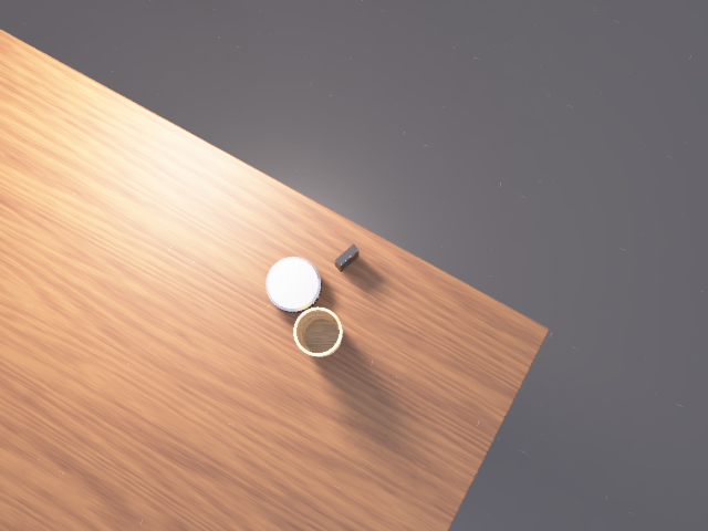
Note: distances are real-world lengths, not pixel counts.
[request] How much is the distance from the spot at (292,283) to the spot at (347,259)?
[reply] 93mm
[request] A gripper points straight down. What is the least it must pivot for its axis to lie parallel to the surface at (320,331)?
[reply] 90 degrees
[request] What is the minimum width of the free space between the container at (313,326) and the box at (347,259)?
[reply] 72mm
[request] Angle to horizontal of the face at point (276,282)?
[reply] 0 degrees
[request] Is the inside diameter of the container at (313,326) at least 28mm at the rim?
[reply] Yes
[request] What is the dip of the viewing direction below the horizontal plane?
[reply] 80 degrees
